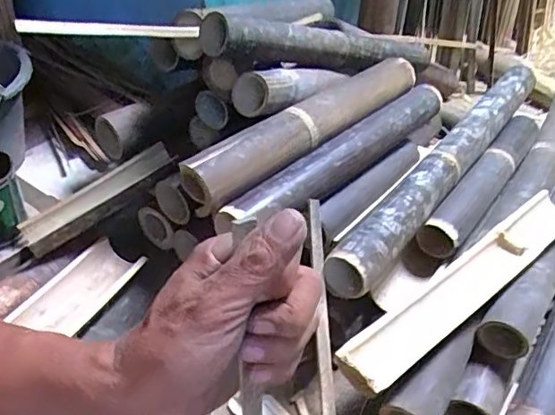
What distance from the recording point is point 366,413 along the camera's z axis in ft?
2.171

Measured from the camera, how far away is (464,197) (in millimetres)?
815

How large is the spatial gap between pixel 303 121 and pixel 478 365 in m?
0.390

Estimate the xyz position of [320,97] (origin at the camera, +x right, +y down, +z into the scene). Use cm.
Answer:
(6.3, -15.9, 75.6)

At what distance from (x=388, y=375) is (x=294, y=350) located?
0.404 m

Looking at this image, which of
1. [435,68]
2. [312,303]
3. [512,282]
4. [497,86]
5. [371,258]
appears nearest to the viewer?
[312,303]

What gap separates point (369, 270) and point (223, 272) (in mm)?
373

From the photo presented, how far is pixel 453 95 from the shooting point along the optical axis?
1378mm

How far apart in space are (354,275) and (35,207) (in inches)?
20.51

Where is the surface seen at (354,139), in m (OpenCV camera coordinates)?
(0.112, -0.099, 0.760)

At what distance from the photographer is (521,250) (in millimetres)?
726

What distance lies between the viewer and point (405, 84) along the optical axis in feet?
2.856

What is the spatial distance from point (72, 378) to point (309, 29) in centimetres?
67.1

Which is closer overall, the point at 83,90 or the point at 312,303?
the point at 312,303

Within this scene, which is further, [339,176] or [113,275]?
[113,275]

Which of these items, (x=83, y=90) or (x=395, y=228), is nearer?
(x=395, y=228)

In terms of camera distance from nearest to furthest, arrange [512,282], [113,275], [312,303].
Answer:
1. [312,303]
2. [512,282]
3. [113,275]

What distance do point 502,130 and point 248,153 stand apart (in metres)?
0.543

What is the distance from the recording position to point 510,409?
25.29 inches

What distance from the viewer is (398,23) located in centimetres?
173.5

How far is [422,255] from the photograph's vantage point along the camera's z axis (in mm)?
776

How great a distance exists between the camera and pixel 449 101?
1.359 meters

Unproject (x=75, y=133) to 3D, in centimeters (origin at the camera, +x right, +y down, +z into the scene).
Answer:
(-36.2, -13.2, 94.0)
